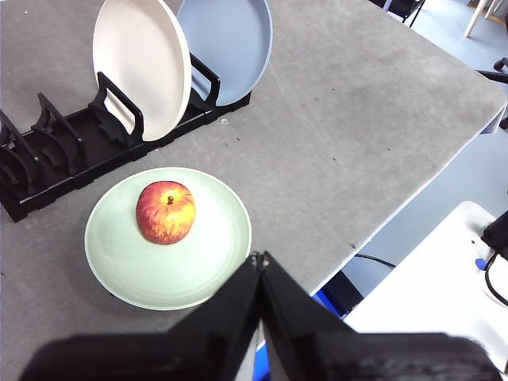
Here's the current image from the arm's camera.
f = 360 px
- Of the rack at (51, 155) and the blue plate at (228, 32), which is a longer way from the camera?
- The blue plate.
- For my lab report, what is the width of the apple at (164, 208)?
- About 70mm.
